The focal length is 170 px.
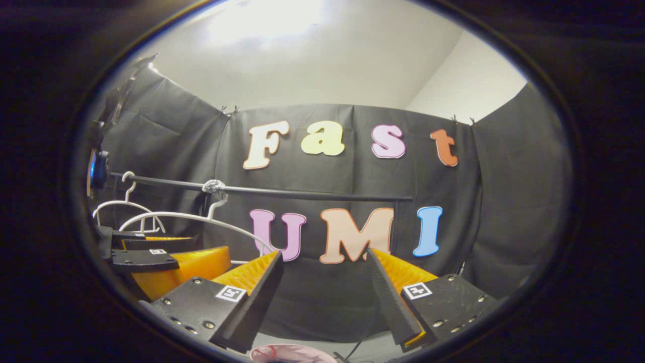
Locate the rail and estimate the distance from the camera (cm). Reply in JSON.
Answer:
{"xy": [302, 193], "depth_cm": 33.8}

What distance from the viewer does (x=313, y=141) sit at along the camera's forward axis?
2.844 ft

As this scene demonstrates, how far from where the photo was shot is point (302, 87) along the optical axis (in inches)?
47.21

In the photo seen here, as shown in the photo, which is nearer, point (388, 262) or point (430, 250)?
point (388, 262)

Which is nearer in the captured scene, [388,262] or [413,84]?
[388,262]

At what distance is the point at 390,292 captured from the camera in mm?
71

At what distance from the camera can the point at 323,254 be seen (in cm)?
66.6

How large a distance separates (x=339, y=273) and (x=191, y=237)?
798 millimetres

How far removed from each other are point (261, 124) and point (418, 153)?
1.026 metres

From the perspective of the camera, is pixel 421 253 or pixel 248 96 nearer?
pixel 421 253

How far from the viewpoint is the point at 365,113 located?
2.998 ft

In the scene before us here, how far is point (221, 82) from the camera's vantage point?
3.002 ft

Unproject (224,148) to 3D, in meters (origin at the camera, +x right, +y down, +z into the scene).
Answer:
(-0.666, -0.283, 0.908)

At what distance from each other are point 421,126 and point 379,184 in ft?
1.903

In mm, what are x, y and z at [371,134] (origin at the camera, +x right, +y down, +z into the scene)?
(272, -328, 845)

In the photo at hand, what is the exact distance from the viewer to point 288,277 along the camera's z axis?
0.648 metres

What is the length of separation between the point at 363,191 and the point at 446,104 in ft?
4.615

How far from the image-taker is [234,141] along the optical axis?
930mm
